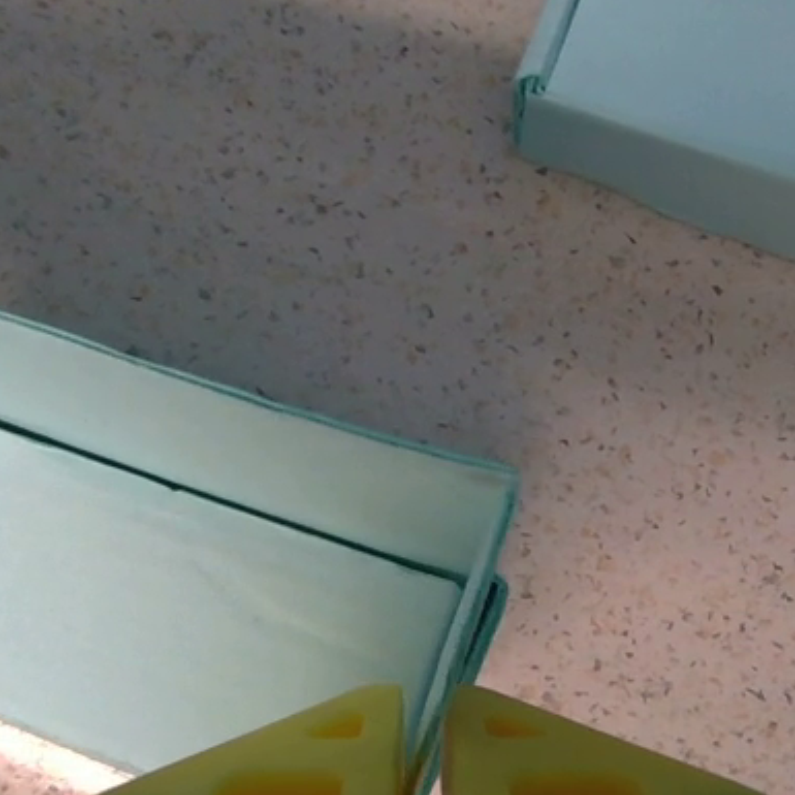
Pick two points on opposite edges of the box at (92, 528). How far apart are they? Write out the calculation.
Real size: about 5.3 cm
Edge pixels: (31, 730), (143, 362)
Apparent size = sqrt((143 - 31)^2 + (730 - 362)^2) = 385 px
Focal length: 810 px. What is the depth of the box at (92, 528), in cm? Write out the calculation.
Distance = focal length * real size / apparent size = 810 * 5.3 / 385 = 11.2 cm
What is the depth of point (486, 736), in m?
0.076
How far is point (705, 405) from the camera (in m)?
0.216
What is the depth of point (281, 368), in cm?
22.6
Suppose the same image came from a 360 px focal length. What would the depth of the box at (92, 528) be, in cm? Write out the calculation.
Distance = focal length * real size / apparent size = 360 * 5.3 / 385 = 5.0 cm
